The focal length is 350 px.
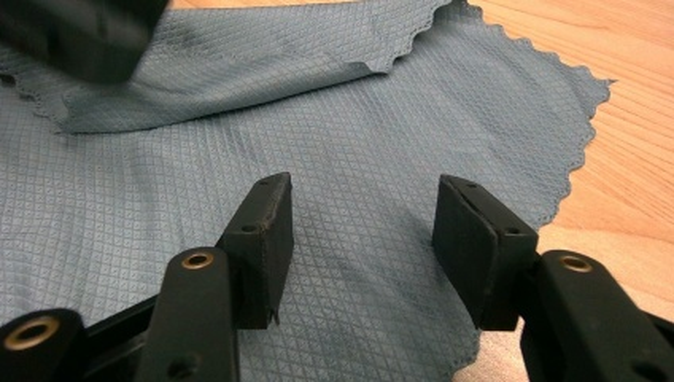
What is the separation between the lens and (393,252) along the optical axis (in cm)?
10.7

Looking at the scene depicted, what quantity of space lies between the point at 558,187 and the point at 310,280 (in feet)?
0.298

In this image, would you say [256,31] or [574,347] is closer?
[574,347]

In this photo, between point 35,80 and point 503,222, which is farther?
point 35,80

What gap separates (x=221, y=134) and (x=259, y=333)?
73 mm

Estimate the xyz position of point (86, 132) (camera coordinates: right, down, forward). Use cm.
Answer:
(-9.4, -2.2, 12.9)

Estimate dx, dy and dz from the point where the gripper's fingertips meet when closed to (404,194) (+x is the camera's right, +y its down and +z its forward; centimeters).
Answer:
(1.4, -0.5, 0.5)

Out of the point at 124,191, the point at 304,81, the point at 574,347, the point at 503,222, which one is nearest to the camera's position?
the point at 574,347

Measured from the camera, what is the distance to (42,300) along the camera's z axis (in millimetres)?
99

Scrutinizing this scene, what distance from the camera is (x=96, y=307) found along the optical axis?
9.7 cm

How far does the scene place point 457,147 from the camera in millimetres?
128

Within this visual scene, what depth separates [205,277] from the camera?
0.060 meters

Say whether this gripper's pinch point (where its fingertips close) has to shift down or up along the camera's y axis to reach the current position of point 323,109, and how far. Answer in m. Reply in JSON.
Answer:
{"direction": "up", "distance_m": 0.039}

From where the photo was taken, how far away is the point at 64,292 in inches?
3.94

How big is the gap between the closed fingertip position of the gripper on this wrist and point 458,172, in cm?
3.8

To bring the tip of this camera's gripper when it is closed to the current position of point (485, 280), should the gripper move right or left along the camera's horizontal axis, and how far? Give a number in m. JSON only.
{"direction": "right", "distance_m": 0.021}

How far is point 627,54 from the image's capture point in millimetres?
155

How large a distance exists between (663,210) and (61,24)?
0.607 feet

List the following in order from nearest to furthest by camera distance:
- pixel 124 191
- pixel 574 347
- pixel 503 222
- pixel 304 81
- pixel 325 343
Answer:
pixel 574 347 → pixel 503 222 → pixel 325 343 → pixel 124 191 → pixel 304 81

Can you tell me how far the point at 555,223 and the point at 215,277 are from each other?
107 millimetres

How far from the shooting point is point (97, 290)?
100 mm

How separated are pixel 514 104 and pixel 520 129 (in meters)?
0.013

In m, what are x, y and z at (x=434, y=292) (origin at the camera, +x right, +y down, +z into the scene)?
(0.029, 0.030, 0.101)

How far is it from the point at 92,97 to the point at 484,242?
0.142 m

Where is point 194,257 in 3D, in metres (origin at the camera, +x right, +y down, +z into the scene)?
(-0.027, 0.013, 0.066)

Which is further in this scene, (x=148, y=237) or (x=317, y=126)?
(x=317, y=126)

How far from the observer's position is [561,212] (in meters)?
0.115
